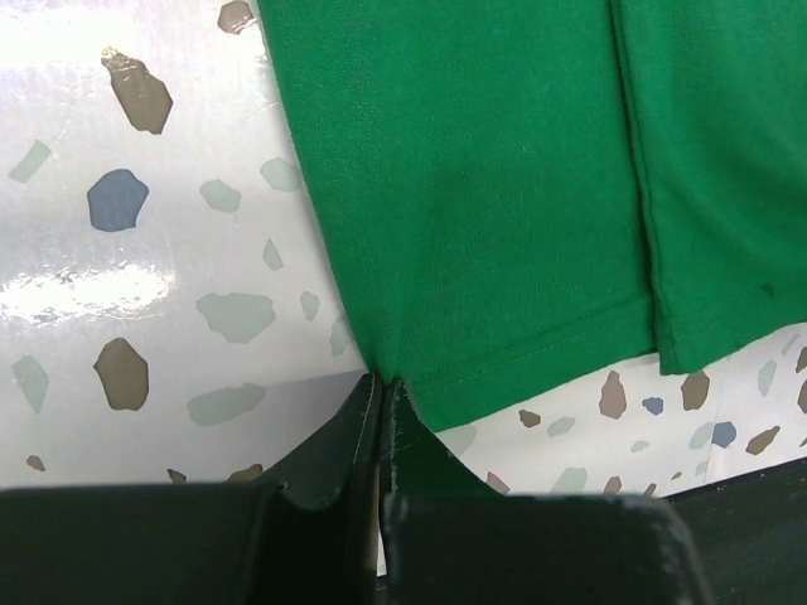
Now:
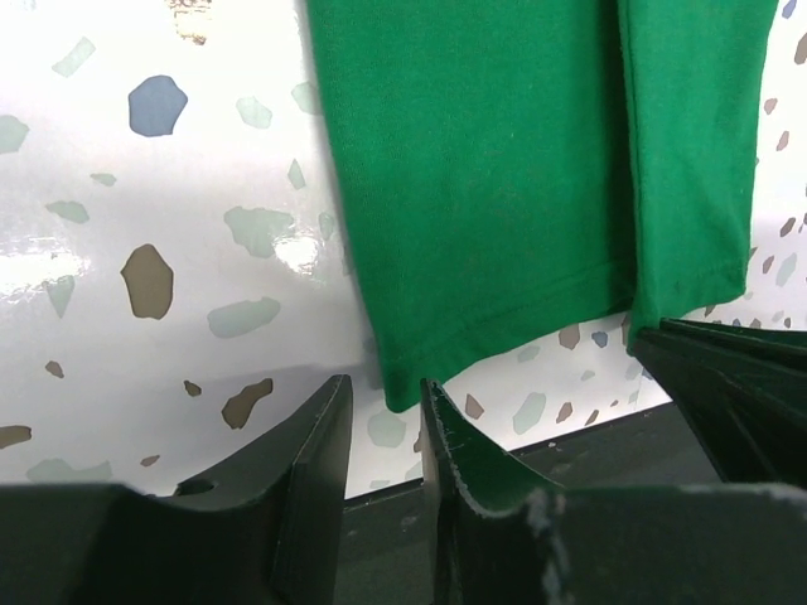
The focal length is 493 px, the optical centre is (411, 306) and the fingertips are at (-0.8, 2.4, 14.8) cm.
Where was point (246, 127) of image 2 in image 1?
[213, 212]
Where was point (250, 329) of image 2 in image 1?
[233, 416]
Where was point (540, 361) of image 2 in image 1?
[576, 433]
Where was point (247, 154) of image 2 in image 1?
[217, 239]
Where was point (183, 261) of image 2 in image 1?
[157, 352]
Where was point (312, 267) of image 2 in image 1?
[296, 350]
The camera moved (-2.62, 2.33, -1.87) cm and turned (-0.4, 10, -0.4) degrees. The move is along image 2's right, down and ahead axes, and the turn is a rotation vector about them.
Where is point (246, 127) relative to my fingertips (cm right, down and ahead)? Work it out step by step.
In image 1: (213, 212)
Lens distortion: small
With the camera's turn undone = (213, 212) rotated by (0.4, -10, 0.4) degrees = (105, 198)
Disparity in x = 105 - 246 = -141 px
Pixels from centre = 105 - 411 = -306 px
Depth = (focal length * move right - pixels from centre * move ahead) / disparity = (493 * (-2.62) - (-306) * (-1.87)) / (-141) = (-1291.66 - 572.22) / (-141) = -1863.88 / (-141) = 13.2 cm
Right of the camera = (x - centre x) * depth / focal length = (246 - 411) * 13.2 / 493 = -4.4 cm
Down from the camera = (y - centre y) * depth / focal length = (127 - 306) * 13.2 / 493 = -4.8 cm
Offset = (right, down, depth) - fingertips = (-4.4, -4.8, 13.2) - (-0.8, 2.4, 14.8) = (-3.6, -7.2, -1.6) cm
Between the fingers? no
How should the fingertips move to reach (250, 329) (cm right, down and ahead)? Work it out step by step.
In image 1: (233, 416)
Lens distortion: small
With the camera's turn undone = (233, 416) rotated by (0.4, -10, 0.4) degrees = (128, 420)
Disparity in x = 128 - 250 = -122 px
Pixels from centre = 128 - 411 = -283 px
Depth = (focal length * move right - pixels from centre * move ahead) / disparity = (493 * (-2.62) - (-283) * (-1.87)) / (-122) = (-1291.66 - 529.21) / (-122) = -1820.87 / (-122) = 14.9 cm
Right of the camera = (x - centre x) * depth / focal length = (250 - 411) * 14.9 / 493 = -4.9 cm
Down from the camera = (y - centre y) * depth / focal length = (329 - 306) * 14.9 / 493 = 0.7 cm
Offset = (right, down, depth) - fingertips = (-4.9, 0.7, 14.9) - (-0.8, 2.4, 14.8) = (-4.1, -1.7, 0.1) cm
Between the fingers? maybe
